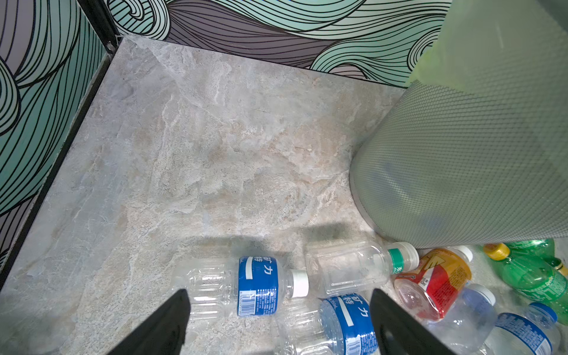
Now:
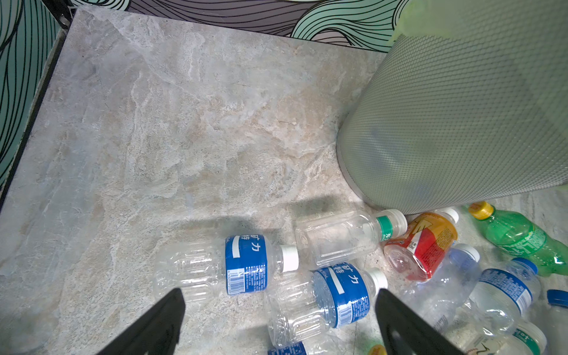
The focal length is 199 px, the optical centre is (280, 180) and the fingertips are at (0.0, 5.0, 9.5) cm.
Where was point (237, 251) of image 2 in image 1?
[250, 273]
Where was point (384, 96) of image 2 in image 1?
[399, 134]
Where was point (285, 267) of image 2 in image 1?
[295, 293]
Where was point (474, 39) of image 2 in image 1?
[487, 95]
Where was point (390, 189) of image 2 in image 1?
[403, 222]
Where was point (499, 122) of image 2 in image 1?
[512, 171]
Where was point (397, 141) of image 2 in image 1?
[410, 177]
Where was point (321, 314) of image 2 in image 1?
[329, 346]
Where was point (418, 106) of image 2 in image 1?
[432, 147]
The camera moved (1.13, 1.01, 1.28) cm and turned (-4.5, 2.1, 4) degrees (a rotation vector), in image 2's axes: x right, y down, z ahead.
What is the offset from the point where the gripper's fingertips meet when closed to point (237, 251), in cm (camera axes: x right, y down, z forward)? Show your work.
Same point in image 1: (250, 273)
Lens distortion: small
With the camera's turn undone = (250, 273) rotated by (4.5, -2.1, -4) degrees = (249, 257)
Shift in x = 249 − 237 = 12 px
Pixels from centre = 249 − 280 = -31 px
Depth = (focal length × move right − pixels from centre × move ahead) ÷ shift = (199 × 1.13 − (-31) × 1.28) ÷ 12 = (224.87 − (-39.68)) ÷ 12 = 264.55 ÷ 12 = 22.0 cm
Right of the camera ≈ -4.8 cm
Down from the camera ≈ 7.4 cm
Offset = (right, down, depth) − fingertips = (-4.8, 7.4, 22.0) − (0.0, 5.0, 9.5) = (-4.8, 2.4, 12.5) cm
If I closed now, would that point be between the fingertips? no
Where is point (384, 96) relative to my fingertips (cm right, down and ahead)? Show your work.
Same point in image 1: (399, 134)
Lens distortion: small, but non-square pixels can throw off triangulation
Estimated depth ≈ 24.3 cm
Right of the camera ≈ 12.7 cm
Down from the camera ≈ -9.6 cm
Offset = (right, down, depth) − fingertips = (12.7, -9.6, 24.3) − (0.0, 5.0, 9.5) = (12.7, -14.6, 14.8) cm
If I closed now, would that point be between the fingertips? no
